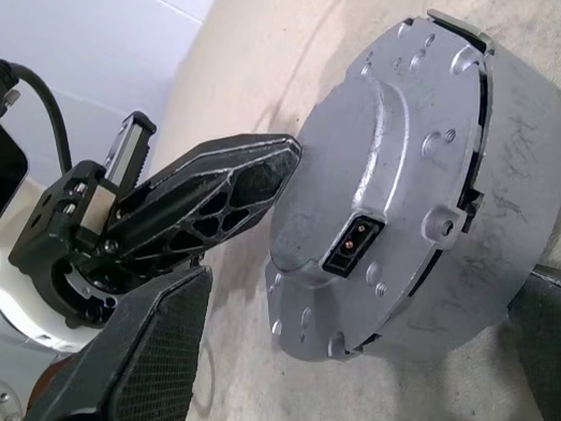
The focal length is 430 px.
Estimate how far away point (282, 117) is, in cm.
24.3
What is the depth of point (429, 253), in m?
0.077
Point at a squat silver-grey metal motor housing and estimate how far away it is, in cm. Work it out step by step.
Position in the image: (415, 213)
Edges: (368, 352), (476, 30)
Size in pixels = sqrt((476 - 368)^2 + (352 - 30)^2) = 340 px
Real size ≈ 7.0 cm
Distance from the camera = focal length * real size / size in pixels = 430 * 7.0 / 340 = 8.9 cm
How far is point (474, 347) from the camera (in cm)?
10.3
